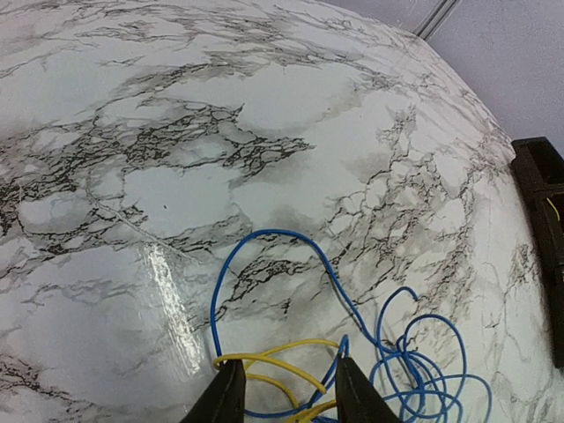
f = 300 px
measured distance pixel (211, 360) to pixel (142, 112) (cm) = 14.5
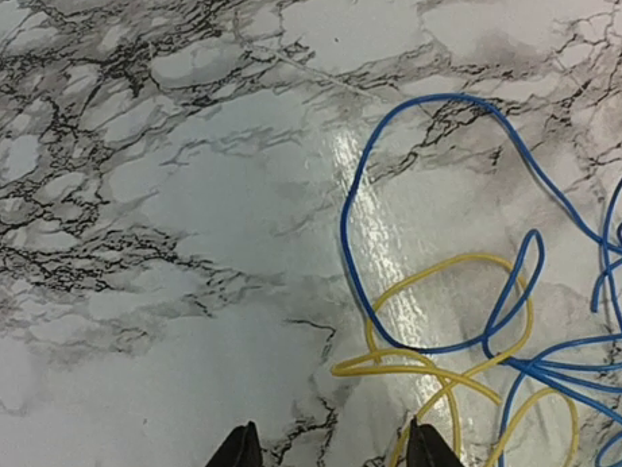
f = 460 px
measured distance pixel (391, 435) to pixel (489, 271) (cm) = 6.2
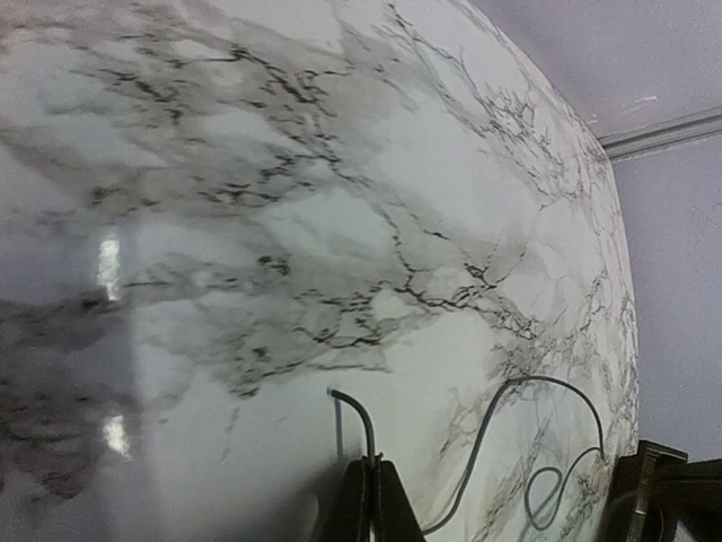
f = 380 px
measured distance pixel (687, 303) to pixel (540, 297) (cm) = 42.5
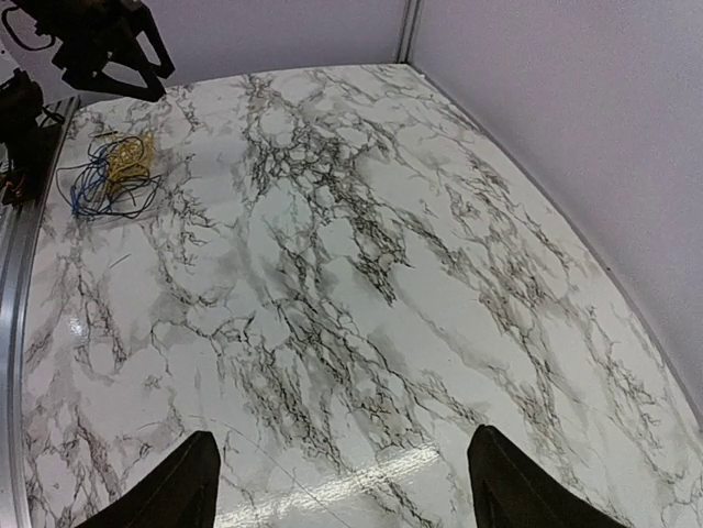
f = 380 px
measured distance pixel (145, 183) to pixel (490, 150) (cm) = 52.7
